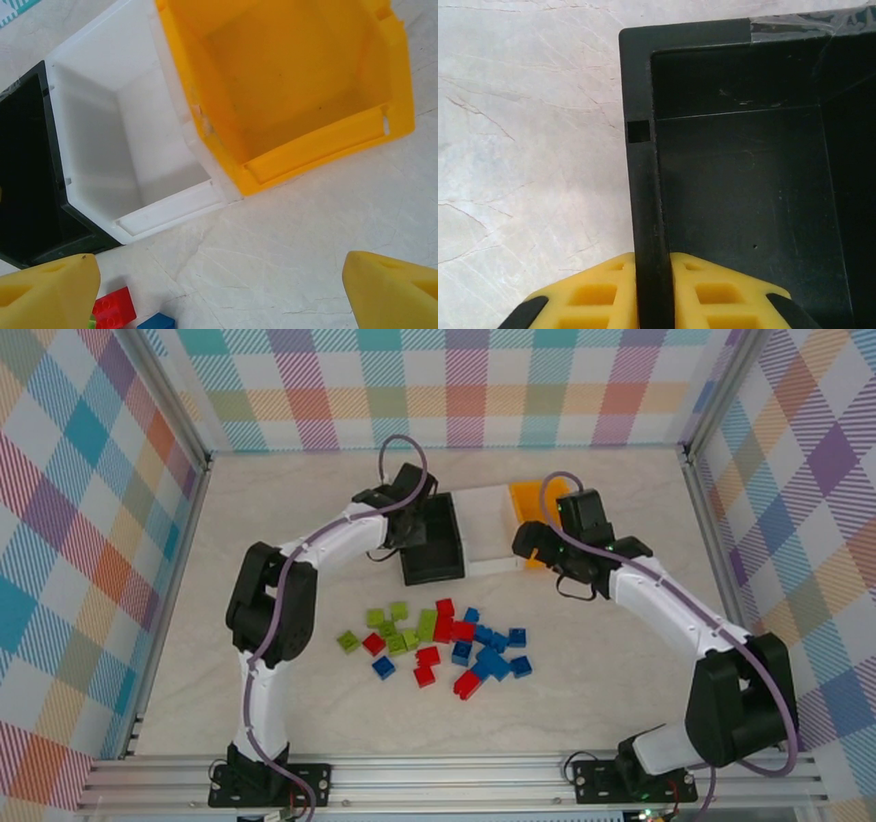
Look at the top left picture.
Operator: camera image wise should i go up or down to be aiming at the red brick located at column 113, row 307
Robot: down
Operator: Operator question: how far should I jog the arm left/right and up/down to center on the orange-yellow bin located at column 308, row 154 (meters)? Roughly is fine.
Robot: 0.06 to the right, 0.00 up
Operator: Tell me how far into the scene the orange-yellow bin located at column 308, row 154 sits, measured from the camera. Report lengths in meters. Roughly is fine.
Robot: 0.17
